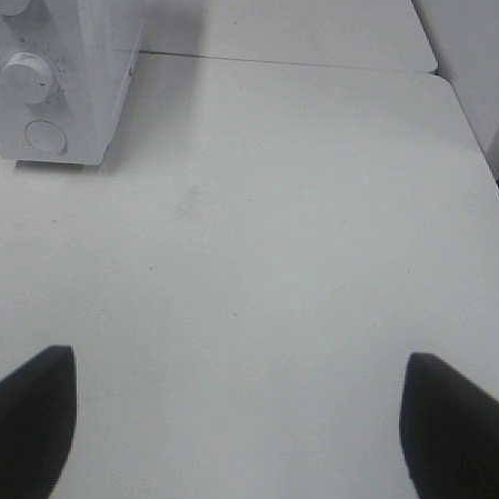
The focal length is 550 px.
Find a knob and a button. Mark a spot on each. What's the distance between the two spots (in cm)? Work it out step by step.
Knob: pixel (27, 75), depth ≈ 43.8 cm
Button: pixel (43, 136), depth ≈ 49.6 cm
Difference in the image plane ≈ 3.7 cm
Depth difference = 49.6 - 43.8 = 5.8 cm
Total distance = √(difference in the image plane² + depth difference²) = √(3.7² + 5.8²) = 6.9 cm
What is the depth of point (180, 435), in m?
0.365
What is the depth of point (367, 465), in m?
0.358
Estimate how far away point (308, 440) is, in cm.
36.7
